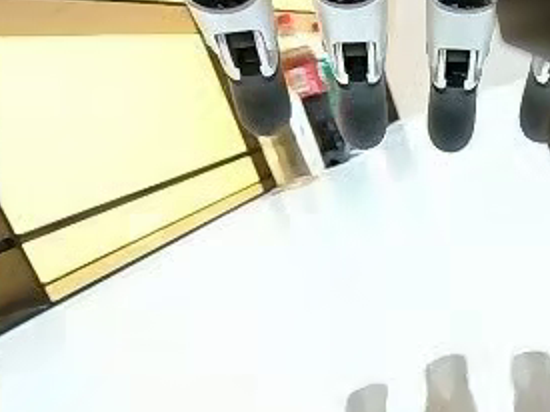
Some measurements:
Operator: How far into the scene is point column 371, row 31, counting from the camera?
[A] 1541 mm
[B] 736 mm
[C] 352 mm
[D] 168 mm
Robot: D
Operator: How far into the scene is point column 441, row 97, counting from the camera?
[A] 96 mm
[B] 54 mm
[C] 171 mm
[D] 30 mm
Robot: C
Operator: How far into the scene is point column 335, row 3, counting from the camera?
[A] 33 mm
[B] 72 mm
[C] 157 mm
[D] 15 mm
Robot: C
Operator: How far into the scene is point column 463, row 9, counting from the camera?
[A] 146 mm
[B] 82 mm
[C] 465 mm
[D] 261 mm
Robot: A
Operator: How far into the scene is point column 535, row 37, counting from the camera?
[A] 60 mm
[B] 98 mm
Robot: A
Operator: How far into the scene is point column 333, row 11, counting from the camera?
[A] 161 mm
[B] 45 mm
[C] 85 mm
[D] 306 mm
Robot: A
